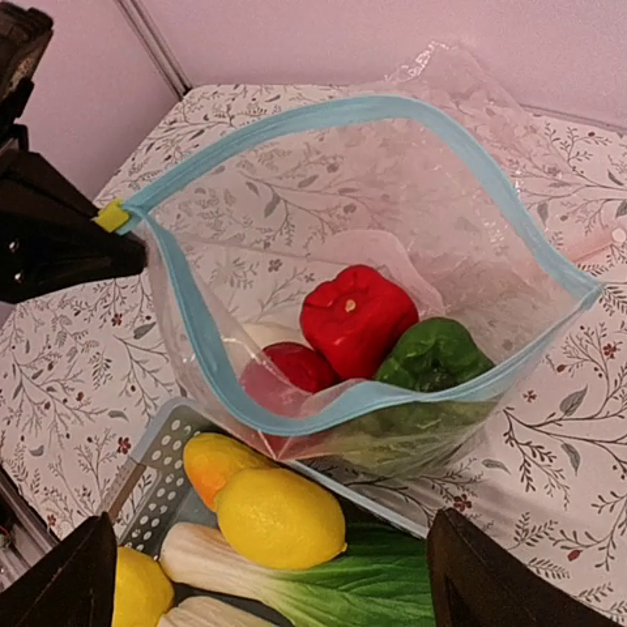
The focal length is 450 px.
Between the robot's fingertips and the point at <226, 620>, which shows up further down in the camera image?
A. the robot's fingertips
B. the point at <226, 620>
B
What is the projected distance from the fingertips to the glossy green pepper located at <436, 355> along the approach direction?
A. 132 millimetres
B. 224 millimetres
A
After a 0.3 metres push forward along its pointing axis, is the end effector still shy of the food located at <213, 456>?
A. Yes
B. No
B
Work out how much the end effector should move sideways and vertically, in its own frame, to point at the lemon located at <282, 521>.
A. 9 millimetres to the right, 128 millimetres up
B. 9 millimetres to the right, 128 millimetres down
B
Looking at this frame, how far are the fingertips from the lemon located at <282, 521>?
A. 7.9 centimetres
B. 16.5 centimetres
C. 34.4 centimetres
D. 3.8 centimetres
B
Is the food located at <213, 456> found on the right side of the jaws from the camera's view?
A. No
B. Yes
A
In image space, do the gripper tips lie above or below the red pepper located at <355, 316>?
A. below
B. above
A
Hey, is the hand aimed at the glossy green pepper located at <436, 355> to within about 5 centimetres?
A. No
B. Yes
A
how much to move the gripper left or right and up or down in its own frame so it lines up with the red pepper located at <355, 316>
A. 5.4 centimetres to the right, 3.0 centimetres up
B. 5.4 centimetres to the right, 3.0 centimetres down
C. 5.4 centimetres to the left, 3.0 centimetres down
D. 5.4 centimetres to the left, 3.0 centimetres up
B
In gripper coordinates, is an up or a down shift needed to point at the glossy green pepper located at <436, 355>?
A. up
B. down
B
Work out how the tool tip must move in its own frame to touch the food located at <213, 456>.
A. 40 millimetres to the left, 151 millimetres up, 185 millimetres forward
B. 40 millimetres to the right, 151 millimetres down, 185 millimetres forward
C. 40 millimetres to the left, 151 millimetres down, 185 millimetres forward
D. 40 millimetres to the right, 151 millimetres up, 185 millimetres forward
C
